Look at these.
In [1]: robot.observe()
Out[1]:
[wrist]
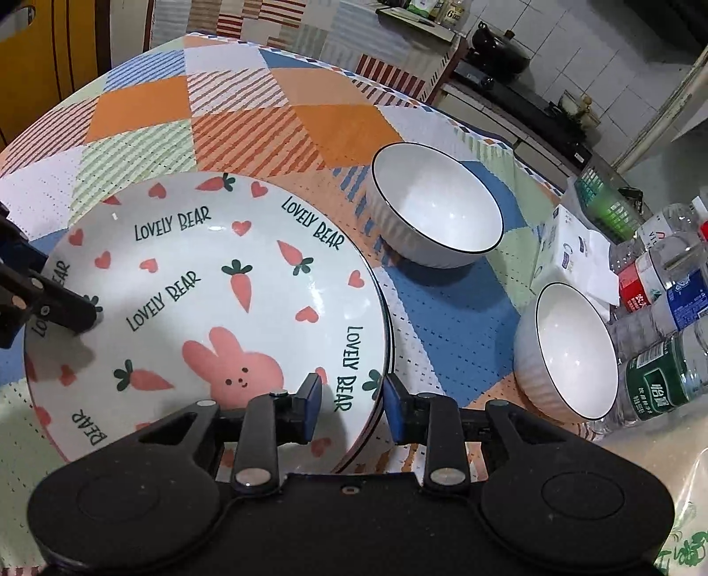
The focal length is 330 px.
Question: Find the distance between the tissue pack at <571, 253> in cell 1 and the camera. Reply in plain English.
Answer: Close to 288 millimeters.

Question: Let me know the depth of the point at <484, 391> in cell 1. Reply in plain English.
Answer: Its depth is about 240 millimeters.

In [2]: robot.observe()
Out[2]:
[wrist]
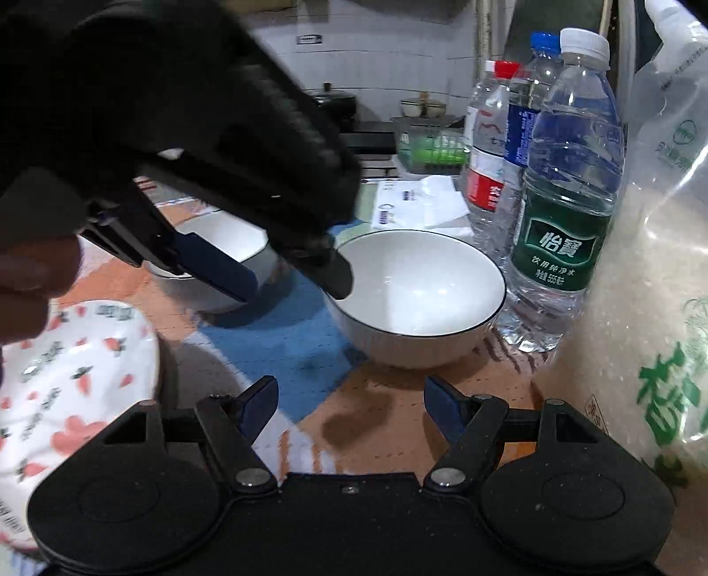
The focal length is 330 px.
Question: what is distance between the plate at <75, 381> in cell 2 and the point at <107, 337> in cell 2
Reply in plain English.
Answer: Roughly 44 millimeters in a straight line.

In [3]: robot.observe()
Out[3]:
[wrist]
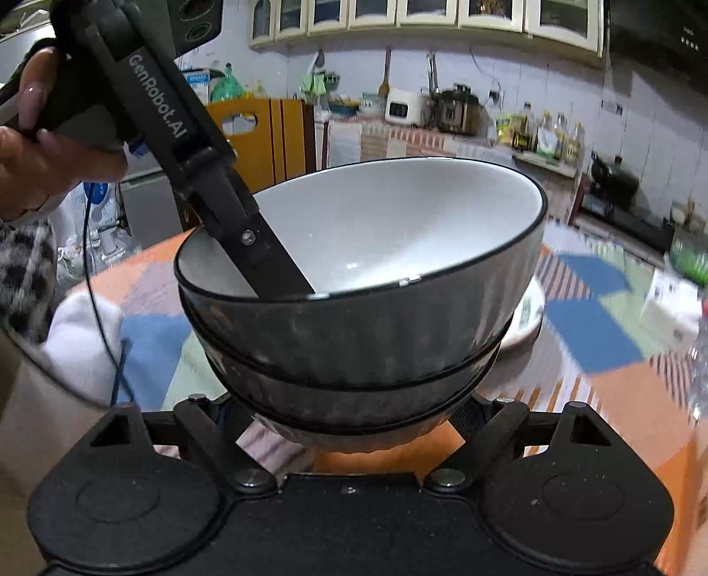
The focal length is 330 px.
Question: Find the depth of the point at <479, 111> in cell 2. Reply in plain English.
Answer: Around 267 millimeters.

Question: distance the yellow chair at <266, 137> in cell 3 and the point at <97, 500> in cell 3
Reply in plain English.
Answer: Approximately 848 millimeters.

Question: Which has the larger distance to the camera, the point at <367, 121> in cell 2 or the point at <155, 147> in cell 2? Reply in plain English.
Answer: The farther one is the point at <367, 121> in cell 2.

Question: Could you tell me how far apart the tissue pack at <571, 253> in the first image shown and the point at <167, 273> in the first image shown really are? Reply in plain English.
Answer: The distance is about 360 millimeters.

